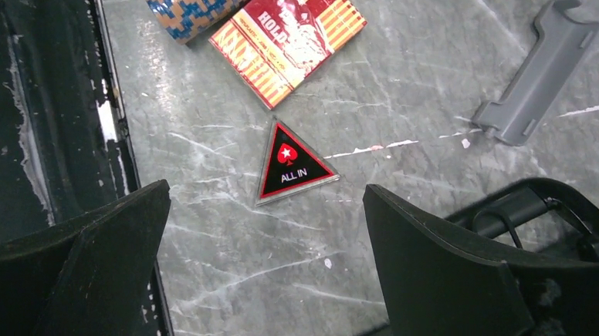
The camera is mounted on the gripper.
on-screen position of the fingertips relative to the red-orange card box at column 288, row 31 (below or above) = below
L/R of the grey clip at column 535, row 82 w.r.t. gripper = right
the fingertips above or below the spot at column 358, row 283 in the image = above
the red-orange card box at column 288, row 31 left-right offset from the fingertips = 0.012 m to the right
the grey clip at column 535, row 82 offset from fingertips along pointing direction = 0.115 m
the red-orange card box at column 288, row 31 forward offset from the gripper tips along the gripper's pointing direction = 0.129 m
